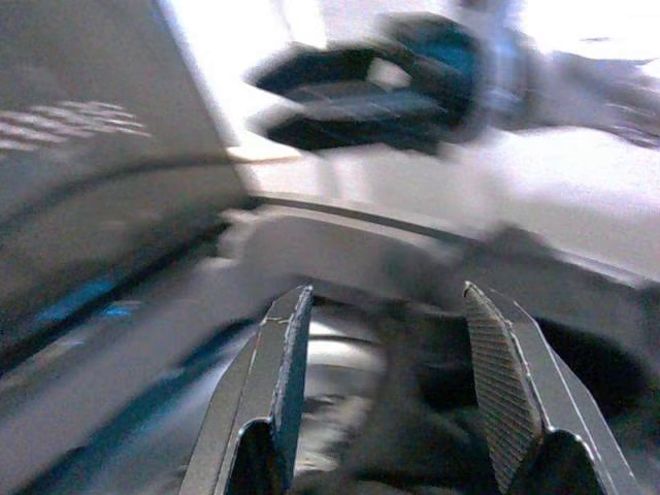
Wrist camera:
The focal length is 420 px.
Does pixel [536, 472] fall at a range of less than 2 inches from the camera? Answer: No.
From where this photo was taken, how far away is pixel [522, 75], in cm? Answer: 20.8 centimeters.
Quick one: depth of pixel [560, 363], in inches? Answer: 3.0 inches.
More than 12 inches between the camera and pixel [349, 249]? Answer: Yes.
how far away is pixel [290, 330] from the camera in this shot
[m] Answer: 0.085 meters.
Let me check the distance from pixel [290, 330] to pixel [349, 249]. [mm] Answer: 314 millimeters.
